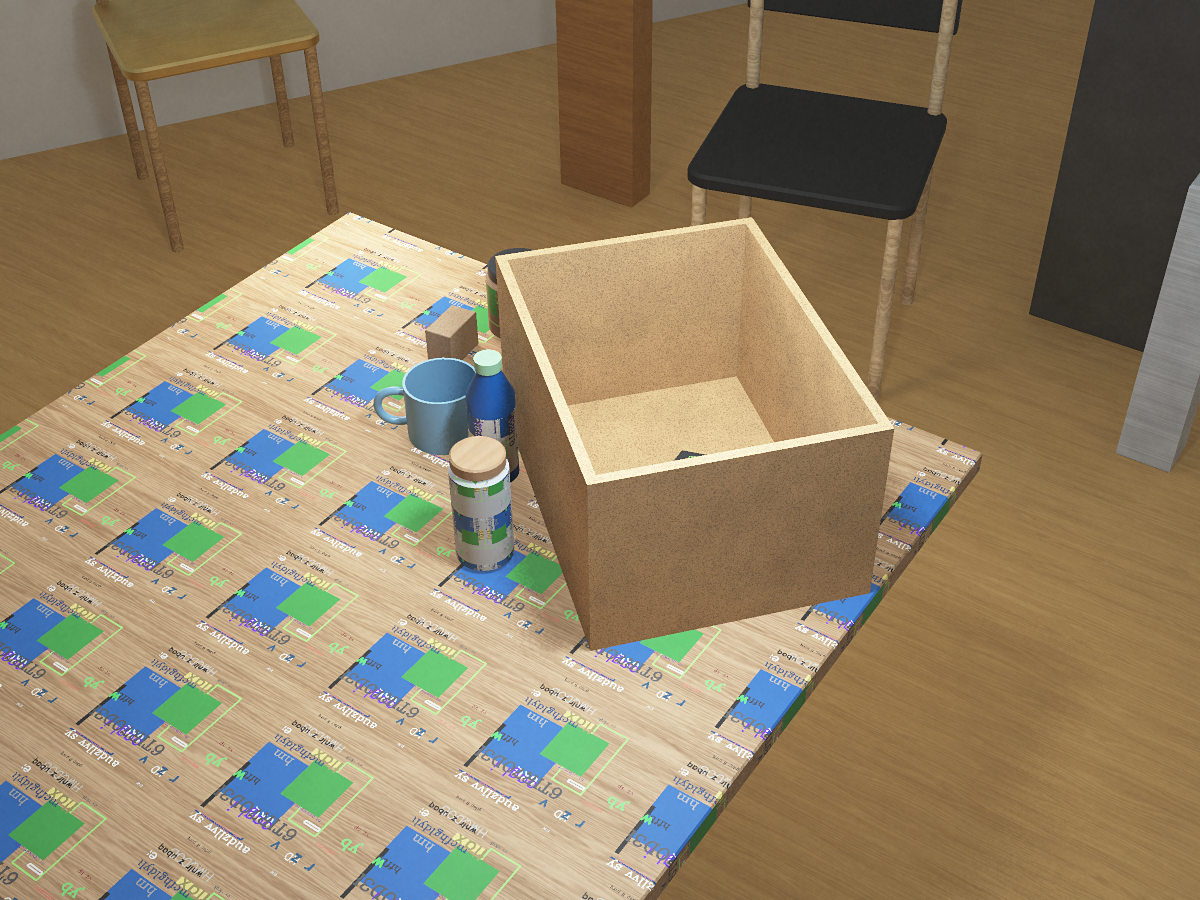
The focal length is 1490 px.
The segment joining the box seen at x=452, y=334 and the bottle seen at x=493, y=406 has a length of 0.24 m.
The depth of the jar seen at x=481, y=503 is 1.51 m.
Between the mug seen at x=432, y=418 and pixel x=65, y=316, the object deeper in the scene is pixel x=65, y=316.
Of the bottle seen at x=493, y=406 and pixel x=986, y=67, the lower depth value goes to the bottle seen at x=493, y=406.
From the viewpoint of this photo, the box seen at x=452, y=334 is 1.82 m away.
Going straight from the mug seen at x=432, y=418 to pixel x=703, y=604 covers 0.40 m.
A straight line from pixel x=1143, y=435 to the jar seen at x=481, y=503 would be 1.76 m long.
